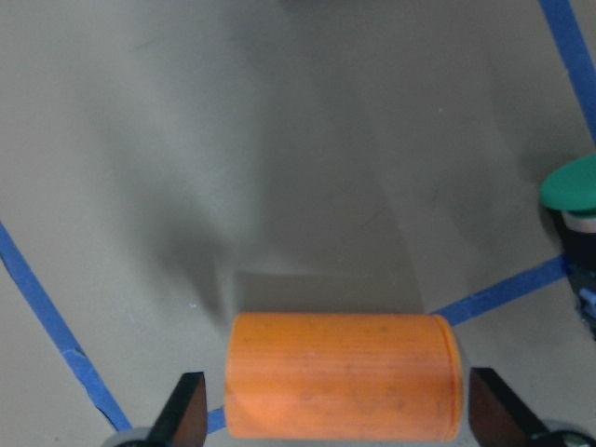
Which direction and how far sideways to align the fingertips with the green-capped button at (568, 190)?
right 8.2 cm
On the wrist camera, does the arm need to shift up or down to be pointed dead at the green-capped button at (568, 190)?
up
